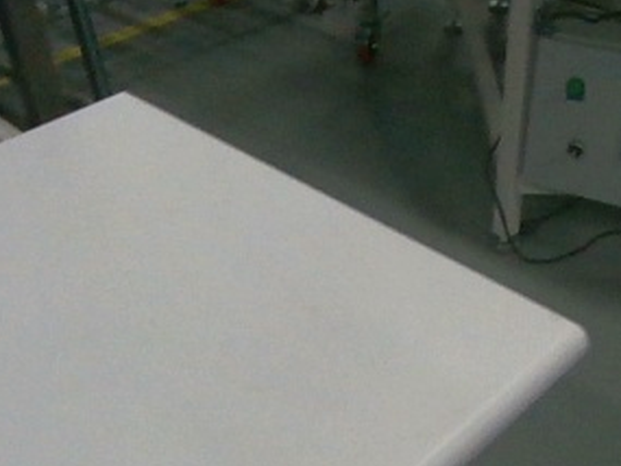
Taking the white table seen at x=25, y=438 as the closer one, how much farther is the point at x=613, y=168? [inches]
43.7
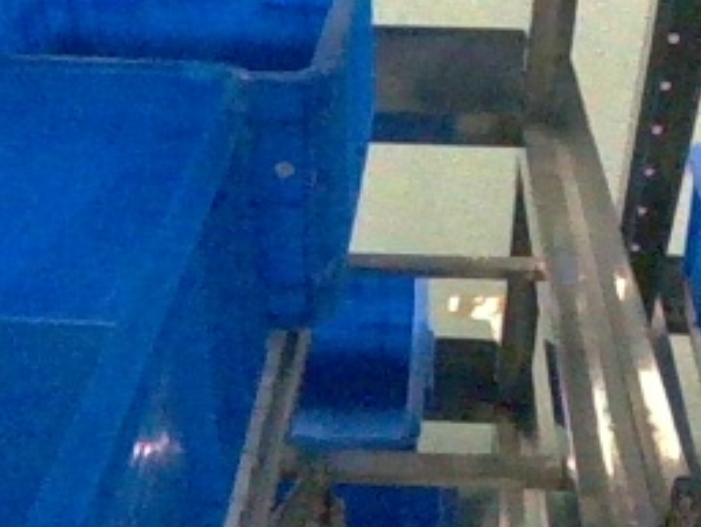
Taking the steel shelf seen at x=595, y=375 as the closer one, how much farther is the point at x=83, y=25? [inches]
13.7
